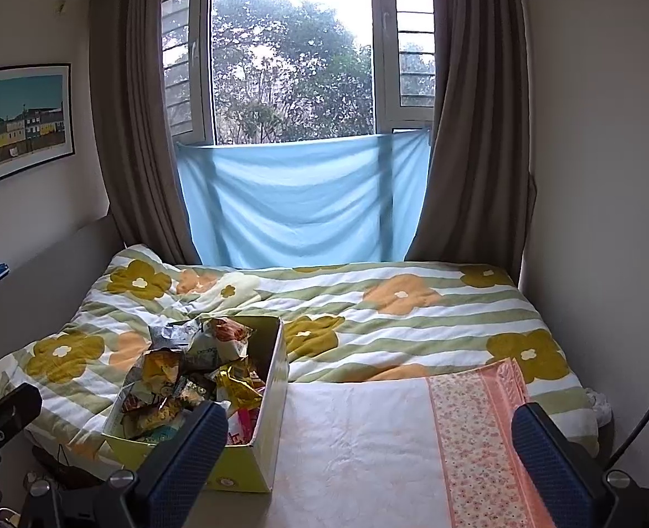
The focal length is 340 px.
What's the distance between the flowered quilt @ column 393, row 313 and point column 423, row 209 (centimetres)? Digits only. 60
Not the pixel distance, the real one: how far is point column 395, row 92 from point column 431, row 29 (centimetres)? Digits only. 44
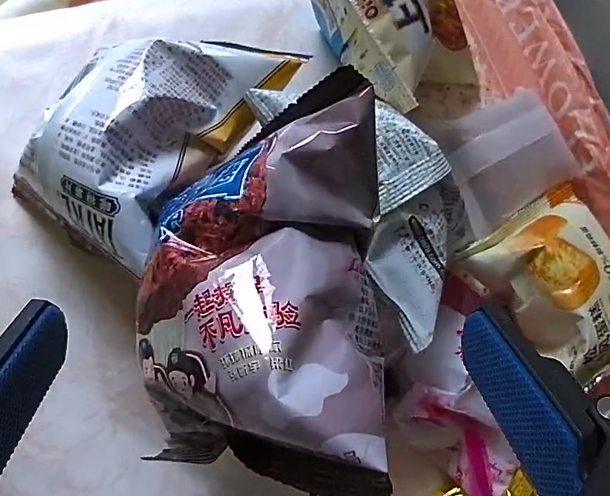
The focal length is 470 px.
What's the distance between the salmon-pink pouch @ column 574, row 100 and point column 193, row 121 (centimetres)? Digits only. 24
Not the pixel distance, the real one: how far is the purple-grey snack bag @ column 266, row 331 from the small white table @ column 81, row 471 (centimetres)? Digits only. 17
